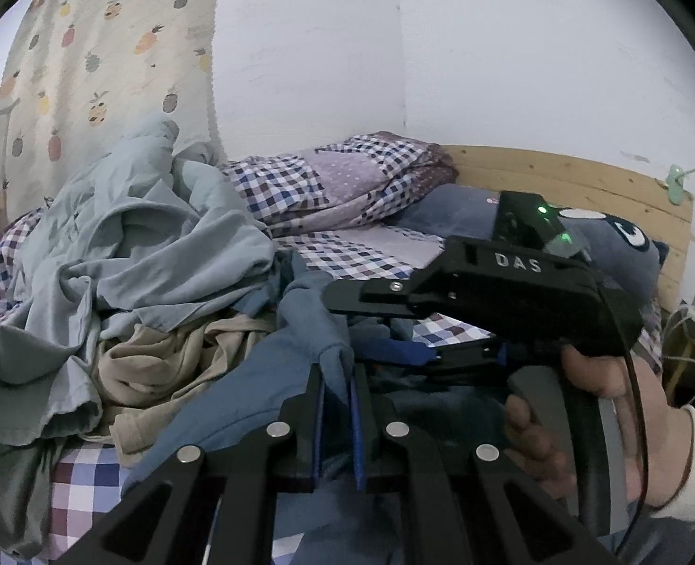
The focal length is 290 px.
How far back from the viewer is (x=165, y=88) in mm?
846

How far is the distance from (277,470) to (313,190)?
2.816ft

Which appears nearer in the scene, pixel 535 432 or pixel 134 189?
pixel 535 432

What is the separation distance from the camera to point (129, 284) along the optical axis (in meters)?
0.24

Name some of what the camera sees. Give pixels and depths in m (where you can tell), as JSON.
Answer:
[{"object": "pale blue garment", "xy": [142, 249], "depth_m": 0.369}, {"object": "rolled checked quilt", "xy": [335, 188], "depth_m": 0.898}, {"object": "dark blue garment", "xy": [246, 386]}, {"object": "beige garment", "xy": [165, 363]}, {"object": "wooden headboard", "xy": [577, 178]}, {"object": "dark blue pillow", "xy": [619, 240]}]

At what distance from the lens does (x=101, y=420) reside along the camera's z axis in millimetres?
167

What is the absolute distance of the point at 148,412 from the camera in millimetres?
169

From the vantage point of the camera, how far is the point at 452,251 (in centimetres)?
11.5

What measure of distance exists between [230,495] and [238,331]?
0.814 feet

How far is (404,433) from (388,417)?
0.037 feet

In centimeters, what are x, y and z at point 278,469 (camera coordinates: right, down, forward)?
(-1.8, 5.0, 6.6)

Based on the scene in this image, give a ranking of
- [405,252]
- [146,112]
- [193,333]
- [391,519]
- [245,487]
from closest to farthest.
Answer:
1. [245,487]
2. [391,519]
3. [193,333]
4. [405,252]
5. [146,112]

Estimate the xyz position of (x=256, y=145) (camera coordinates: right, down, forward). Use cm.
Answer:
(-40.0, -61.7, 115.4)

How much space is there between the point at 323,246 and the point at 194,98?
3.014 ft

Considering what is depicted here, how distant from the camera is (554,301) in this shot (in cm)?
10.7

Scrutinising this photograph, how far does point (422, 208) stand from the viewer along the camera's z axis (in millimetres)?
1086

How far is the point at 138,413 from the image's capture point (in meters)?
0.17

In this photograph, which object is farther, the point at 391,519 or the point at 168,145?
the point at 168,145
